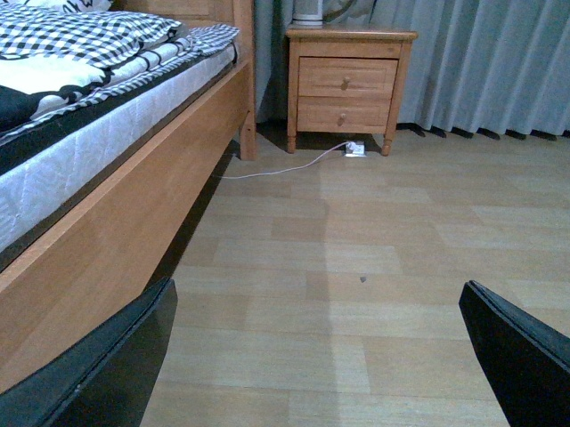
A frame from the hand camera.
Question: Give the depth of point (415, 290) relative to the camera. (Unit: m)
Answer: 0.844 metres.

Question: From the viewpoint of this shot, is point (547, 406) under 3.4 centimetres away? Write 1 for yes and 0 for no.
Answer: 0

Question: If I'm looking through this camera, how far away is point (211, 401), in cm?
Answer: 60.2 centimetres.

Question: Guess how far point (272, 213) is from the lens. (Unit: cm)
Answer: 113.3 centimetres.

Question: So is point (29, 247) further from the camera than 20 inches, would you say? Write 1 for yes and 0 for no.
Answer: 0

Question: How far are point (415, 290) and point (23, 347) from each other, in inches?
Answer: 30.2 inches.

